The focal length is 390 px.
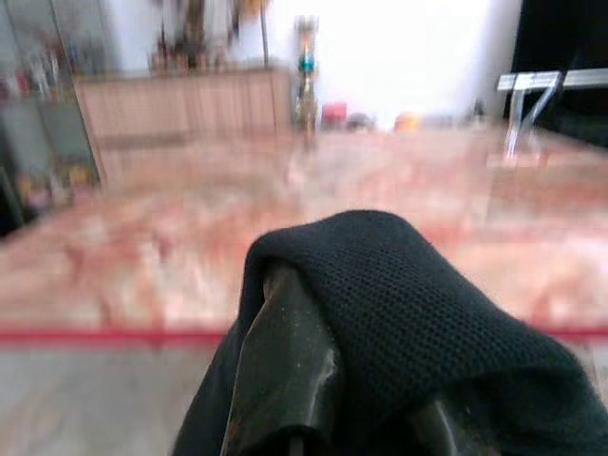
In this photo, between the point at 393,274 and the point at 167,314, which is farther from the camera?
the point at 167,314

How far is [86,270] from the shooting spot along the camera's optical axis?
0.347m

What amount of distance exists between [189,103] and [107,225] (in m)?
0.851

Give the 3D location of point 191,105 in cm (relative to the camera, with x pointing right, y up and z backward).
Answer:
(-36.8, 38.2, -120.0)

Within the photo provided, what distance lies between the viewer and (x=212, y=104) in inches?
47.01

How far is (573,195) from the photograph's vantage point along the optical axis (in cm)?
46.8

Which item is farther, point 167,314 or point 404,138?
point 404,138

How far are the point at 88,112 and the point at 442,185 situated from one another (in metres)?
1.172

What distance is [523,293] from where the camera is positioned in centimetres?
28.7

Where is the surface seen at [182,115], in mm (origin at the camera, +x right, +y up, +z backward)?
(-399, 356, -1213)

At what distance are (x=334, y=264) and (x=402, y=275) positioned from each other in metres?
0.012

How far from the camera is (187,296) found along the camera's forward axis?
0.302 m

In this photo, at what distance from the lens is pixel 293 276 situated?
74 mm

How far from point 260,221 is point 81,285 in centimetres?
19.0

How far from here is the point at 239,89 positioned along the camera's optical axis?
3.848 feet

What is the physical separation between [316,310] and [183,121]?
4.178 ft

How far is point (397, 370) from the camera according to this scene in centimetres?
5.5

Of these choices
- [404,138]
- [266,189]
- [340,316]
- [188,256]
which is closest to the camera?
[340,316]

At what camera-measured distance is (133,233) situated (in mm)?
425

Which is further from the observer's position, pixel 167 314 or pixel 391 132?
pixel 391 132

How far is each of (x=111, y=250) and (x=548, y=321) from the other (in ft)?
1.257

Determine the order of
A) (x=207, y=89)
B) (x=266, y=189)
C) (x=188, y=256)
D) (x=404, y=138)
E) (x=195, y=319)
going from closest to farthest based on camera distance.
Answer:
1. (x=195, y=319)
2. (x=188, y=256)
3. (x=266, y=189)
4. (x=404, y=138)
5. (x=207, y=89)

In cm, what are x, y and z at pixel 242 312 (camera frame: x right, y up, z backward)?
(-1.8, -2.2, -10.3)
